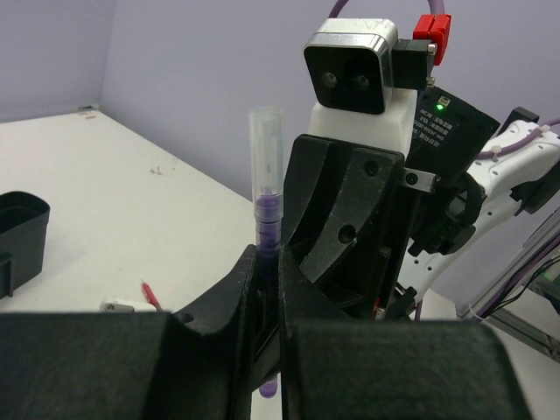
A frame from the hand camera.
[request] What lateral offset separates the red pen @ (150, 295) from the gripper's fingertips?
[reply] Measured sideways from the fingers, the position of the red pen @ (150, 295) is 17.4 cm left.
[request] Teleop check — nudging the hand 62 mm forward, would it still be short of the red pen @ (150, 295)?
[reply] Yes
